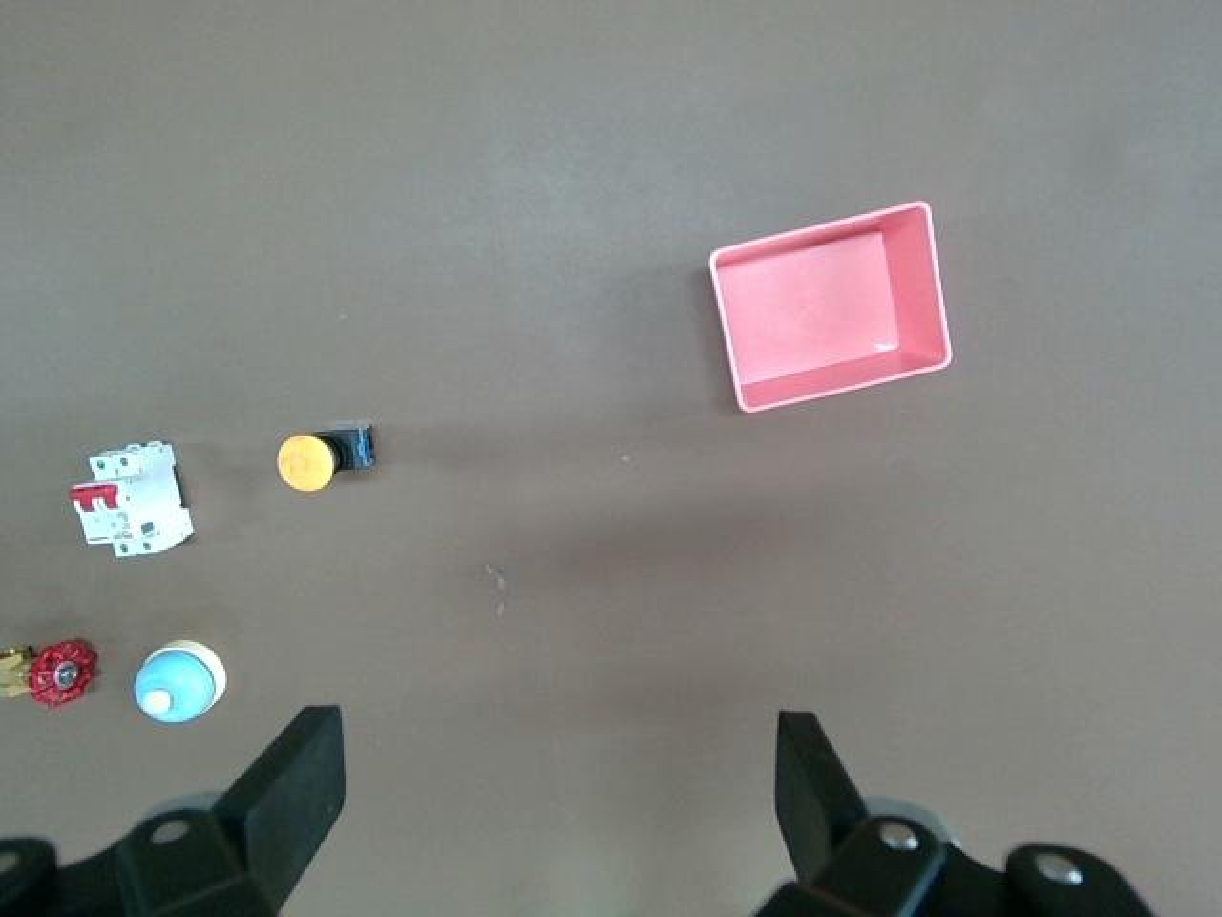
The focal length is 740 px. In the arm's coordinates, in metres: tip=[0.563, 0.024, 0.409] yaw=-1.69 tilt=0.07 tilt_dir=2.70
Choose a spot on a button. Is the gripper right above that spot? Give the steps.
Button: pixel (314, 459)
Spot straight below the gripper: (607, 443)
Gap right in the image ≈ -0.196 m
Gap up in the image ≈ 0.003 m
Image right, in the arm's axes = (cos(yaw), sin(yaw)) = (cos(-1.69), sin(-1.69)) = (-0.119, -0.993)
Image up, in the arm's axes = (-sin(yaw), cos(yaw)) = (0.993, -0.119)
Move = gap right · image right + gap up · image up = -0.196 · (-0.119, -0.993) + 0.003 · (0.993, -0.119) = (0.026, 0.194) m
Goal = tip + move = (0.563, 0.024) + (0.026, 0.194) = (0.589, 0.218) m
Length of the move = √(0.026² + 0.194²) = 0.196 m
Lined up (within 0.02 m)? 0.196 ≥ 0.02, so no
